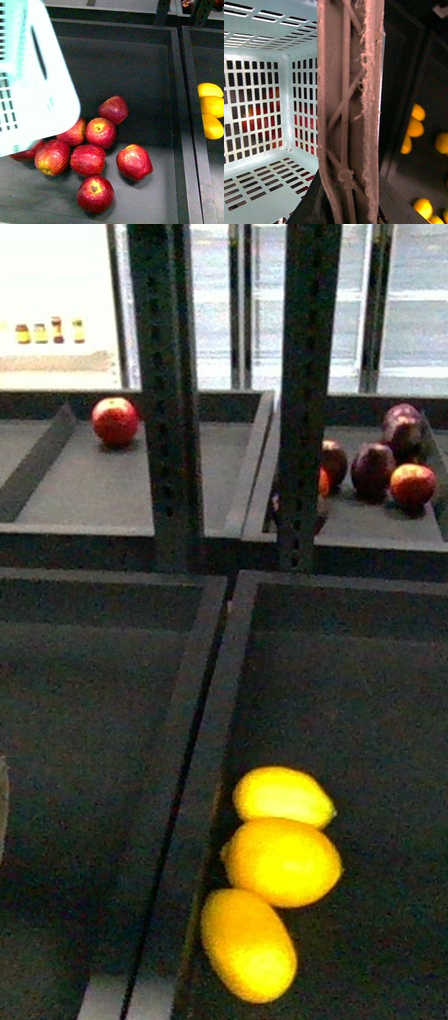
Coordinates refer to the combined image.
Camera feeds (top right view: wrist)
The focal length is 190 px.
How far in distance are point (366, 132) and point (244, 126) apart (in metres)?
0.312

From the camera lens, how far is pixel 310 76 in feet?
1.032

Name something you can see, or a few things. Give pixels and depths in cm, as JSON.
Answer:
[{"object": "handle", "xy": [348, 116], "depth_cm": 7.1}]

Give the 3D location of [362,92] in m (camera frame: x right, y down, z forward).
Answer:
(0.009, -0.007, 0.067)

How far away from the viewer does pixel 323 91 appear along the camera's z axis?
0.069m

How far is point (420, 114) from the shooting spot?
2.525ft

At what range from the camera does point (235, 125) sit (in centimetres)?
31.5

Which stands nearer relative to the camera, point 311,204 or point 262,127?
point 311,204

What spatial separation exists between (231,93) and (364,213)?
1.012ft

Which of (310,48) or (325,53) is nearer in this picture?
(325,53)

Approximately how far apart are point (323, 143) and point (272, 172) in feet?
0.948

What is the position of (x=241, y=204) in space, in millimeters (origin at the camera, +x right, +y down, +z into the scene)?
(-134, 131, 255)

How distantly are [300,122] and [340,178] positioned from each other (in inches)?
11.60

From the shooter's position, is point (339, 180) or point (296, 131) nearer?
point (339, 180)

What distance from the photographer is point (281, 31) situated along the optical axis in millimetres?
222

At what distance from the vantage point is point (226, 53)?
282 millimetres

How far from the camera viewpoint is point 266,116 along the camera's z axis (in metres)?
0.346

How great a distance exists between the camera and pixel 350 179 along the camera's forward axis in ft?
0.220
